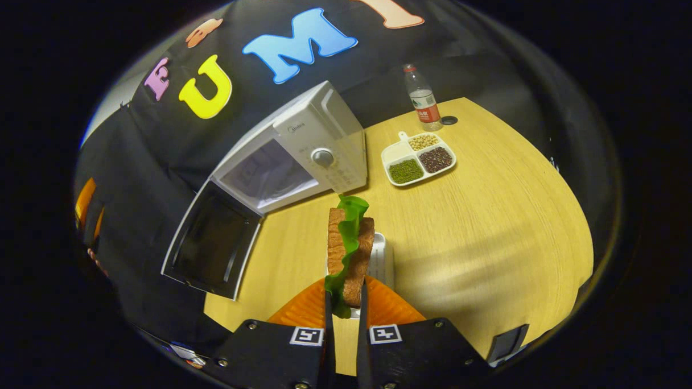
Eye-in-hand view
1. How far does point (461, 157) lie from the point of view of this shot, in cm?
Approximately 32.6cm.
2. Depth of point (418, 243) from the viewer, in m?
Maybe 0.272m.
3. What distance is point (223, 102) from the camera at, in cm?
About 49.9cm.
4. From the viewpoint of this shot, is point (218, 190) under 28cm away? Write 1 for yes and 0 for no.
0
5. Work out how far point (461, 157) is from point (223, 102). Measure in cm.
~81.6cm
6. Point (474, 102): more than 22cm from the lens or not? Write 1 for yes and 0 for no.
1
